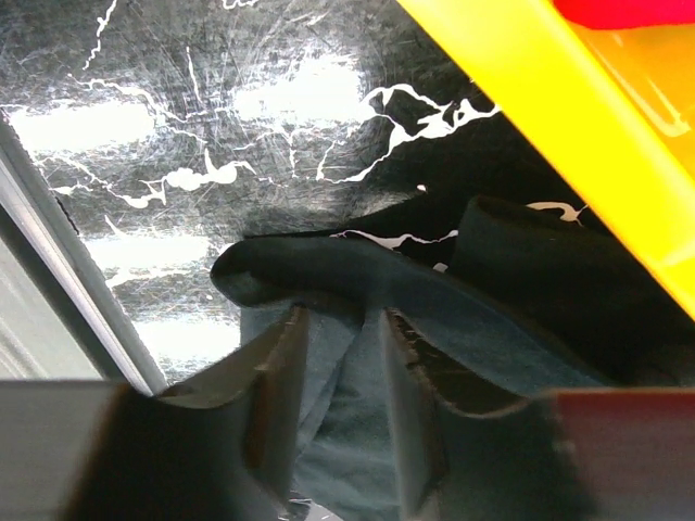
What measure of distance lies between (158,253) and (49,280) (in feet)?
0.241

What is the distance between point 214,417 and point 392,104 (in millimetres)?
98

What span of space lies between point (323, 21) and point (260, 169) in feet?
0.166

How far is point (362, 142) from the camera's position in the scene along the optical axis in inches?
5.09

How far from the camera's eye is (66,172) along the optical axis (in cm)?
16.1

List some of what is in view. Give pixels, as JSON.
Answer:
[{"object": "shirt", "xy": [510, 326]}]

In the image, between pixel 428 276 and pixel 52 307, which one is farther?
pixel 52 307

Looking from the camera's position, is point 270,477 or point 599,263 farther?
point 599,263

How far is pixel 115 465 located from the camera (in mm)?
35

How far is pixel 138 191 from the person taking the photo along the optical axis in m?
0.159

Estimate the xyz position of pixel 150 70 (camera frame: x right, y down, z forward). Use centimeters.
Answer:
(-6.2, -6.0, 13.0)

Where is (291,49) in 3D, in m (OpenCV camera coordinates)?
(-0.016, -0.060, 0.118)

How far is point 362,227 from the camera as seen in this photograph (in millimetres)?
147

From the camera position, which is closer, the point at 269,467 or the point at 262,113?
the point at 269,467

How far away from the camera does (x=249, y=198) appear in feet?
0.494

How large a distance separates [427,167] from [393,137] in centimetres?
1.4

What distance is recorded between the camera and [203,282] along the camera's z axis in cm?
18.1

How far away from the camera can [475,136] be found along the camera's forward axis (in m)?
0.121
